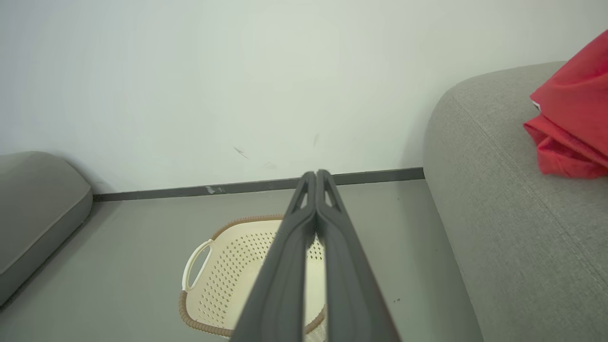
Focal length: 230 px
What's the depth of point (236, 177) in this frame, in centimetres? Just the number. 84.3
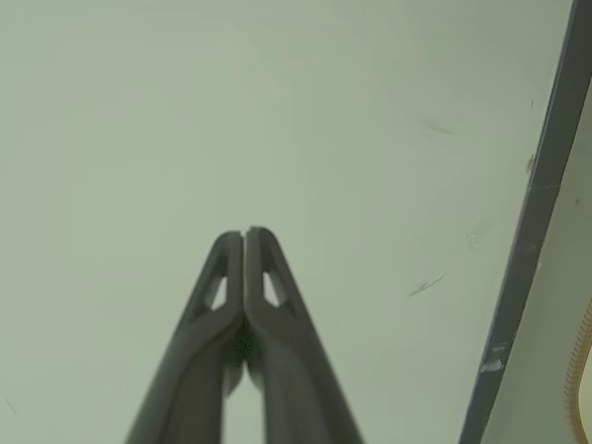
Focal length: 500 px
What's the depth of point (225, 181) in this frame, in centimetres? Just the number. 60.1
